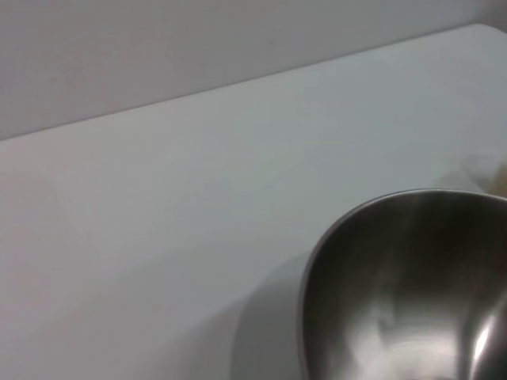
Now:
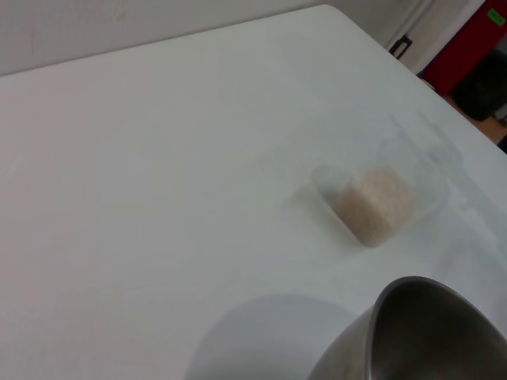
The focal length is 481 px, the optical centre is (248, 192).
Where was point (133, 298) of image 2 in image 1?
[275, 251]
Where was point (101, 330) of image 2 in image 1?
[248, 271]
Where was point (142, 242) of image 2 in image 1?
[284, 211]
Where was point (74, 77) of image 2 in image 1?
[231, 96]
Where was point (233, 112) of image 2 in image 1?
[371, 114]
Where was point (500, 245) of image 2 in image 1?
out of view
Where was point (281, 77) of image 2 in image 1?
[423, 85]
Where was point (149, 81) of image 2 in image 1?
[292, 95]
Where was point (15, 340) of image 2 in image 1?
[180, 271]
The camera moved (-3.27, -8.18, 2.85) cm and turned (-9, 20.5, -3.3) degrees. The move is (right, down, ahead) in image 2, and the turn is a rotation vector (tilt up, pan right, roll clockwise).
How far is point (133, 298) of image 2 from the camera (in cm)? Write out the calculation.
Match in image 1: (275, 251)
Lens distortion: small
Corrected for the turn = (275, 251) rotated by (9, -20.5, 3.3) degrees = (97, 172)
Parallax in y = 172 - 298 = -126 px
Pixels from centre = 172 - 192 = -20 px
Depth = (focal length * move down - pixels from centre * move ahead) / parallax = (481 * (-8.18) - (-20) * 2.85) / (-126) = (-3934.58 - (-57)) / (-126) = -3877.58 / (-126) = 30.8 cm
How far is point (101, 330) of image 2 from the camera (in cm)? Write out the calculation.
Match in image 1: (248, 271)
Lens distortion: small
Corrected for the turn = (248, 271) rotated by (9, -20.5, 3.3) degrees = (66, 191)
Parallax in y = 191 - 330 = -139 px
Pixels from centre = 191 - 192 = -1 px
Depth = (focal length * move down - pixels from centre * move ahead) / parallax = (481 * (-8.18) - (-1) * 2.85) / (-139) = (-3934.58 - (-2.85)) / (-139) = -3931.73 / (-139) = 28.3 cm
